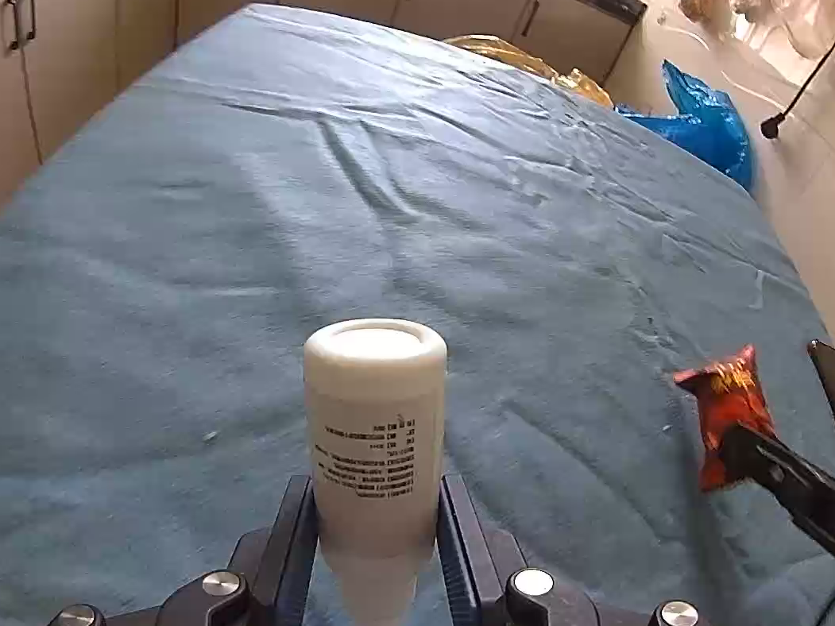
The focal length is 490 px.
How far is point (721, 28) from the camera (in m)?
0.69
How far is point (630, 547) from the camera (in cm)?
17.6
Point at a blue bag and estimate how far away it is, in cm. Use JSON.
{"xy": [709, 126], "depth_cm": 66.6}
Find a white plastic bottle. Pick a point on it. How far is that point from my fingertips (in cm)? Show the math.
Where the fingertips would meet: at (376, 491), depth ≈ 13.1 cm
White plastic bottle: at (373, 374), depth ≈ 8.9 cm
Forward = object depth − fingertip depth = 8.9 − 13.1 = -4.2 cm
Right of the fingertips ≈ 0.0 cm
Down from the fingertips ≈ -3.3 cm
Total distance = √(forward² + right² + down²) = √((-4.2)² + 0.0² + (-3.3)²) = 5.3 cm
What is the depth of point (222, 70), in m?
0.32
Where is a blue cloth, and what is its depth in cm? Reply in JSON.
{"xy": [86, 417], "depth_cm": 15.2}
